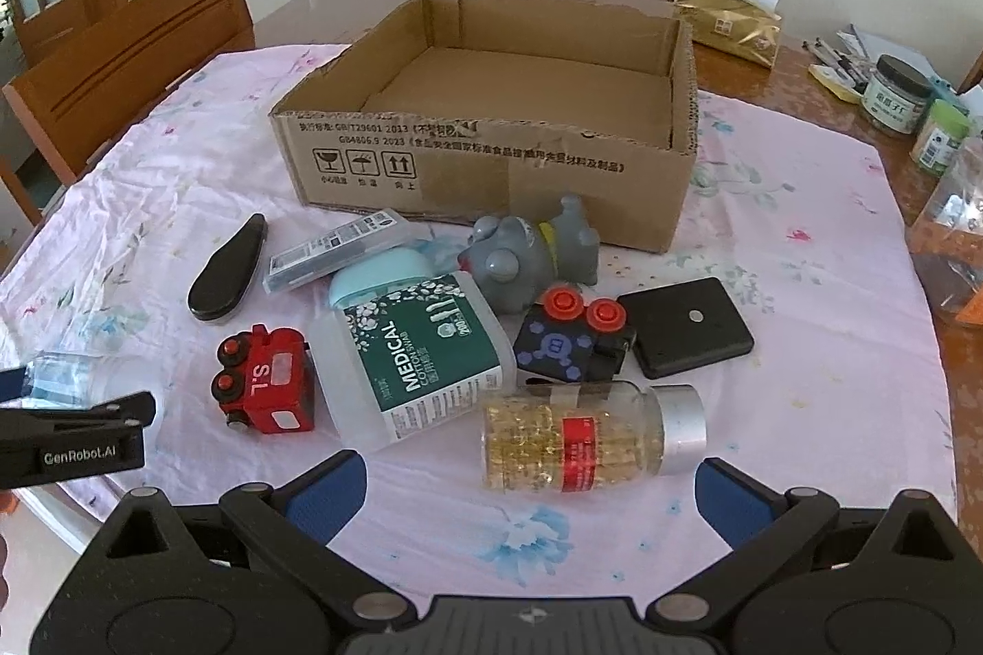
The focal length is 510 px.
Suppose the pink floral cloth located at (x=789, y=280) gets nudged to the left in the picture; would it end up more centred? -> Yes
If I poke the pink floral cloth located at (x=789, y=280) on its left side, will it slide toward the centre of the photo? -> No
